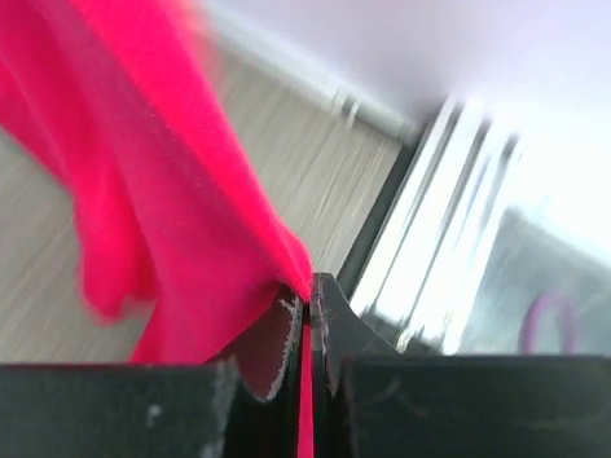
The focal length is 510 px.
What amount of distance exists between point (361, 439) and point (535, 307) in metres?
0.425

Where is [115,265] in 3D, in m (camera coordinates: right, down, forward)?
(-0.117, 0.023, 0.317)

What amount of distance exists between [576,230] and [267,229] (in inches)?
16.05

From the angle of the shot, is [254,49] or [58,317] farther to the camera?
[254,49]

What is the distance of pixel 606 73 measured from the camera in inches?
14.28

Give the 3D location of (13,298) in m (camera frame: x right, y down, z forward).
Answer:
(-0.184, 0.044, 0.325)

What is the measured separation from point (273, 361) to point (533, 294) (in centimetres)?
38.8

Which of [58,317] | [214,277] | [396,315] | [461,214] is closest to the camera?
[214,277]

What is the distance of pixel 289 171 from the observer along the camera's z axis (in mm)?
401

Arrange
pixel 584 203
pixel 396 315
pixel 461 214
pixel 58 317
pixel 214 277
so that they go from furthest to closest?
1. pixel 584 203
2. pixel 461 214
3. pixel 396 315
4. pixel 58 317
5. pixel 214 277

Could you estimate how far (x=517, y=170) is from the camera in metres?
0.454

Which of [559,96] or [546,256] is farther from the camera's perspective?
[546,256]

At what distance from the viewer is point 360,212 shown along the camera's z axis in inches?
15.84

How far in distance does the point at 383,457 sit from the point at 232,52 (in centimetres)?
43.4

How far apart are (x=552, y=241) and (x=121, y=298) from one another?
0.355m

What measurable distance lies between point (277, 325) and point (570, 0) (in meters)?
0.340

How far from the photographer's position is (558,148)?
44.3cm

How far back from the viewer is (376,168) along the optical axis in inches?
16.59

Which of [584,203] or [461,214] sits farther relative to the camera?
[584,203]

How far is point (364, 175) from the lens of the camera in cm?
41.6

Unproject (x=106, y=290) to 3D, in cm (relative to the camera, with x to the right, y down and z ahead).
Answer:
(-12.6, 3.9, 32.8)

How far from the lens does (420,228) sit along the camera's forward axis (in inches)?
16.10

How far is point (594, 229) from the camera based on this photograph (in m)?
0.454
